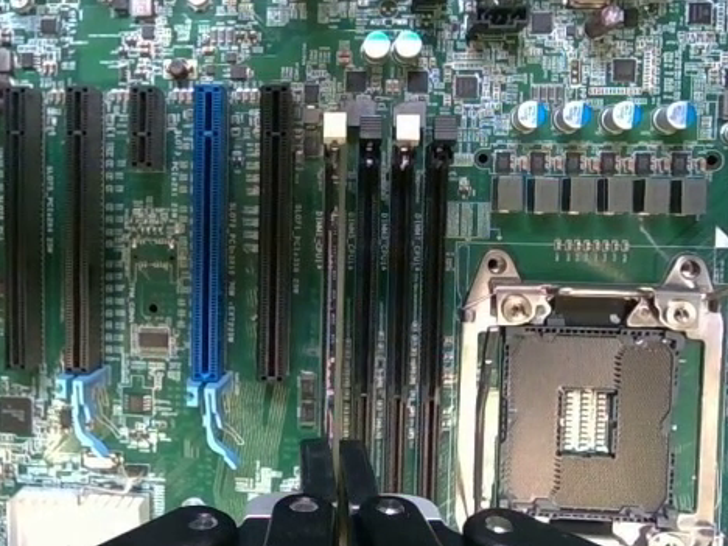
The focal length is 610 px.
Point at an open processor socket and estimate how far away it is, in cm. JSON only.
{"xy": [588, 409], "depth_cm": 18.5}
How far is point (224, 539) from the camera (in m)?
0.091
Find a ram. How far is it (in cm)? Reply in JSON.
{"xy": [335, 299], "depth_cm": 18.9}
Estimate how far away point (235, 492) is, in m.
0.198
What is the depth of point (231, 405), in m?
0.197
